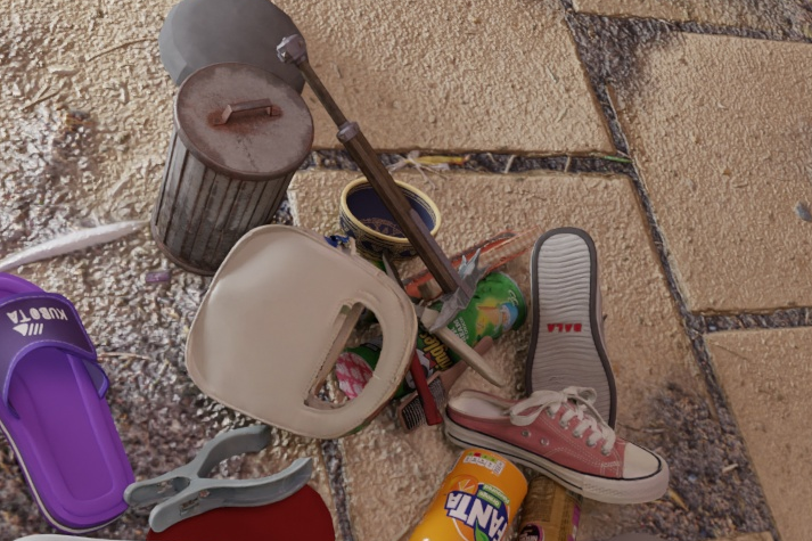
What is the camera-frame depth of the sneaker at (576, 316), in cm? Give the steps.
Edge pixels: (552, 229), (610, 427)
Physical size across the line of sight ≈ 23.1 cm
Size in pixels = √((610 - 552)² + (427 - 229)²) = 206 px
Focal length ≈ 1050 px
Distance = focal length × physical size / size in pixels = 1050 × 23.1 / 206 = 117.7 cm
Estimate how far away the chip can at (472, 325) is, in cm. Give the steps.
Edge pixels: (340, 393), (524, 296)
Physical size across the line of sight ≈ 22.2 cm
Size in pixels = √((524 - 340)² + (393 - 296)²) = 208 px
Distance = focal length × physical size / size in pixels = 1050 × 22.2 / 208 = 112.1 cm
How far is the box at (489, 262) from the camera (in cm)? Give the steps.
Edge pixels: (406, 292), (537, 234)
Physical size across the line of sight ≈ 16.4 cm
Size in pixels = √((537 - 406)² + (292 - 234)²) = 143 px
Distance = focal length × physical size / size in pixels = 1050 × 16.4 / 143 = 120.4 cm
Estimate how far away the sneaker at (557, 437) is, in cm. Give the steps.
Edge pixels: (450, 397), (668, 486)
Physical size across the line of sight ≈ 24.0 cm
Size in pixels = √((668 - 450)² + (486 - 397)²) = 235 px
Distance = focal length × physical size / size in pixels = 1050 × 24.0 / 235 = 107.2 cm
